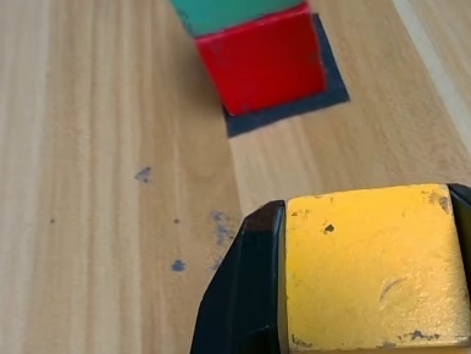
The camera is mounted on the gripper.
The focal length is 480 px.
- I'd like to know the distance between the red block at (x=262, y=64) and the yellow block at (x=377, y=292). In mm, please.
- about 102 mm
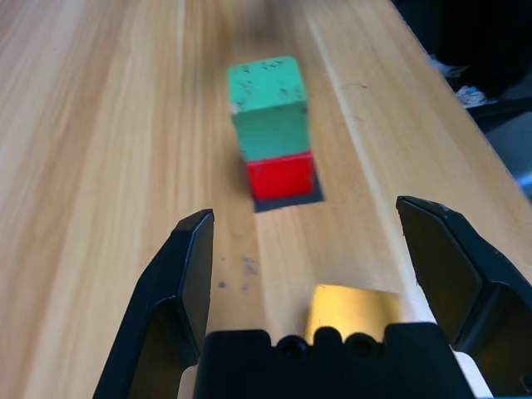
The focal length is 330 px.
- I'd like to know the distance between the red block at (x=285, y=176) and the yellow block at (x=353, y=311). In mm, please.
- about 100 mm
